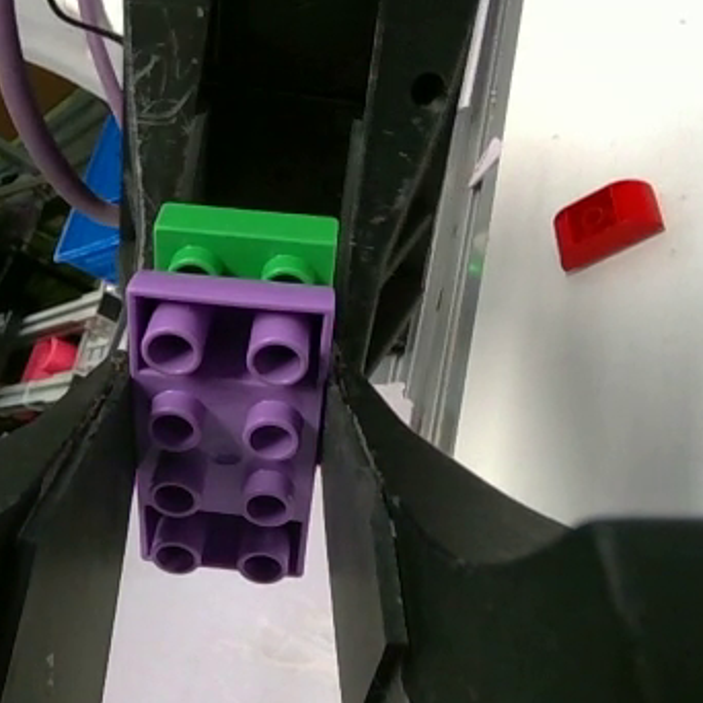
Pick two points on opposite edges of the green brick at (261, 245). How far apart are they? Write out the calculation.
Actual span ≈ 3.1 cm
Endpoints: (154, 235), (336, 252)
Apparent span = √((336 − 154)² + (252 − 235)²) = 183 px
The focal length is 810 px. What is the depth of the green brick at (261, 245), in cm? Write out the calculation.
Depth = focal length × actual span / apparent span = 810 × 3.1 / 183 = 13.7 cm
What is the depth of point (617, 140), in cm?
51.6
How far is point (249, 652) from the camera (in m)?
0.559
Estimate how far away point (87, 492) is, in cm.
10.4
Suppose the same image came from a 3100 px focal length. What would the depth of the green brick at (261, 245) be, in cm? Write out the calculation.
Depth = focal length × actual span / apparent span = 3100 × 3.1 / 183 = 52.5 cm
